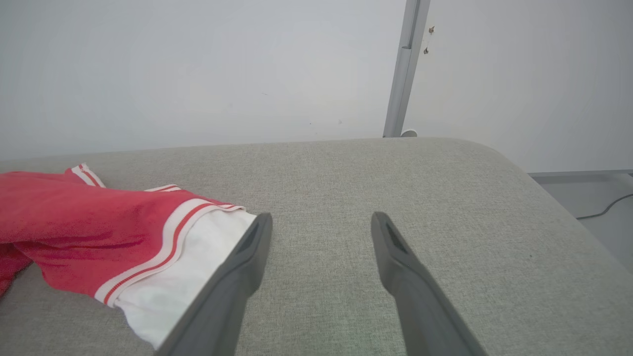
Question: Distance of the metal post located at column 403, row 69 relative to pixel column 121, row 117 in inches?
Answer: about 22.9 inches

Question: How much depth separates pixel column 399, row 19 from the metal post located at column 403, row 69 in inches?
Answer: about 3.9 inches

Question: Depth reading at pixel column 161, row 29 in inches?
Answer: about 15.6 inches

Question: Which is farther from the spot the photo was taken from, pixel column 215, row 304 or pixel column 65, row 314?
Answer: pixel column 65, row 314

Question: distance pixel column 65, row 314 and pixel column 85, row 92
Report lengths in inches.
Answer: about 17.3 inches

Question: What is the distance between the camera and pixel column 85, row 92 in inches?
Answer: about 17.2 inches

